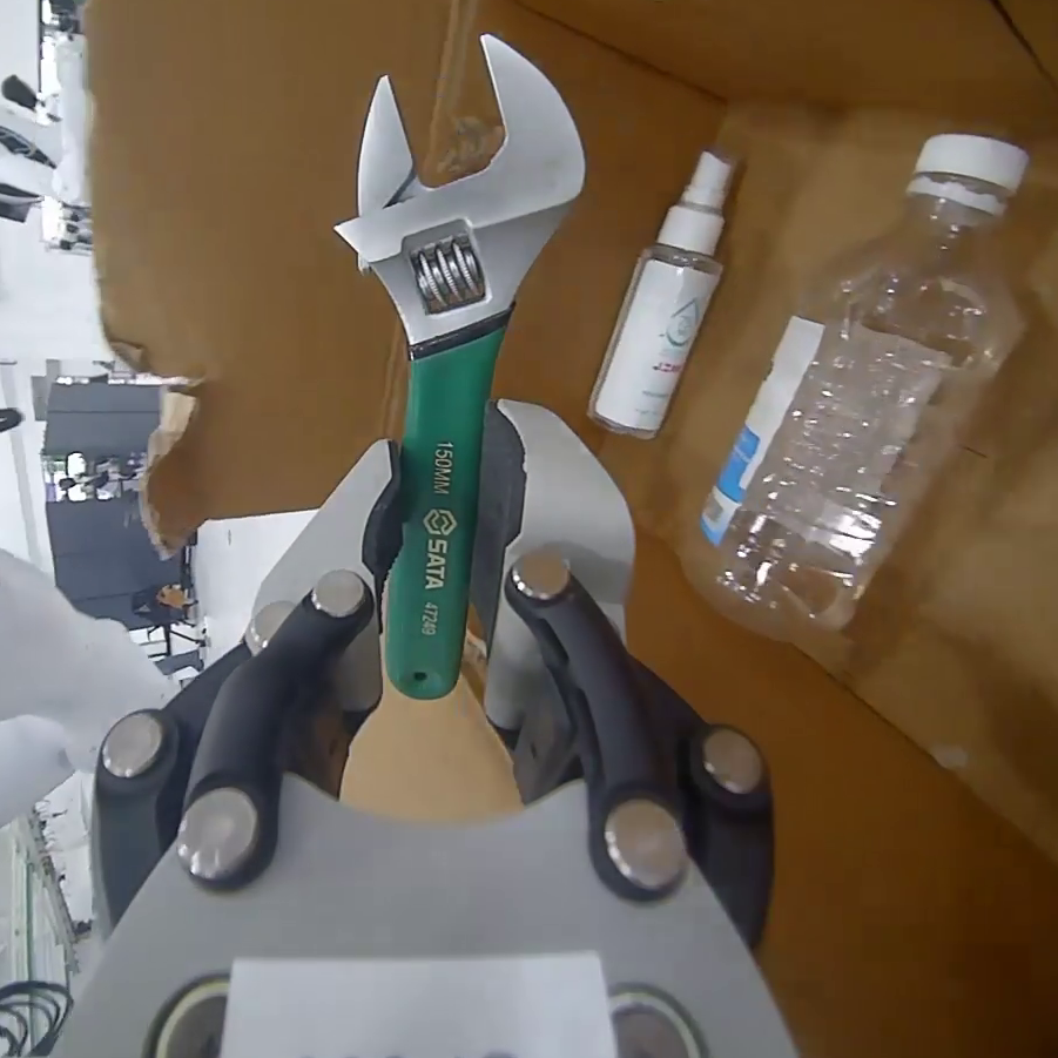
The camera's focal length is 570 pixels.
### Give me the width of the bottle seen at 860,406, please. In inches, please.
2.6 inches.

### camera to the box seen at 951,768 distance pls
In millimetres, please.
197 millimetres.

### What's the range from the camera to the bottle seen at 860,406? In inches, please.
7.3 inches.

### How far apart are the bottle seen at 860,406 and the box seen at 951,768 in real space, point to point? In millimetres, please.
145 millimetres.

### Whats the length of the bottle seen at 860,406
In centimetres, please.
18.1 centimetres.

